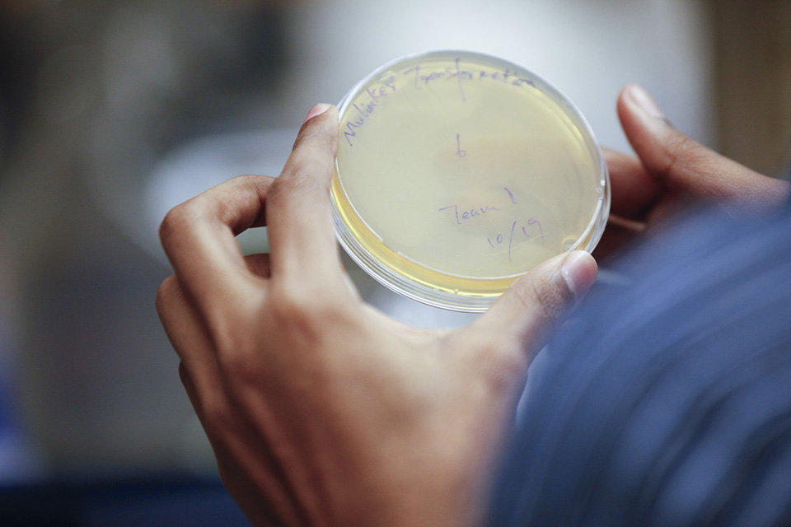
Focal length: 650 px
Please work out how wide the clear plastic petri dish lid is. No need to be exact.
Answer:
about 9 centimeters
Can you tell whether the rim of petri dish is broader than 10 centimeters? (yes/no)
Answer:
no
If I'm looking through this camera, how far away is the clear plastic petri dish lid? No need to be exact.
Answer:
about 22 centimeters
